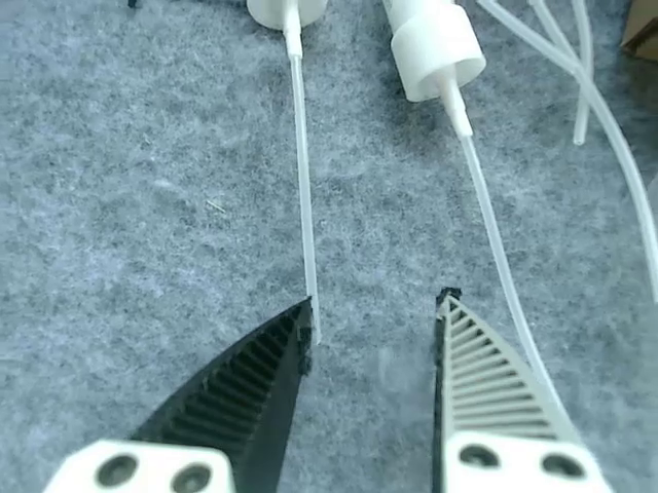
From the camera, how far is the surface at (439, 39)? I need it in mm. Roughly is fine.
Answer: ~121 mm.
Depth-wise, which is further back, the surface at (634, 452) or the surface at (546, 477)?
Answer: The surface at (634, 452).
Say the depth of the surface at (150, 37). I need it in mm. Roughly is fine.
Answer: ~145 mm.
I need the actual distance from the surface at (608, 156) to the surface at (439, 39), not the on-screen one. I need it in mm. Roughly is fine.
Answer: ~62 mm.
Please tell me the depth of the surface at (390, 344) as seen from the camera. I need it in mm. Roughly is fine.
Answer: ~134 mm.
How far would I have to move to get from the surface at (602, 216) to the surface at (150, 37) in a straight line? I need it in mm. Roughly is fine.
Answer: ~147 mm.
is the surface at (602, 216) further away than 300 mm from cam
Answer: No.
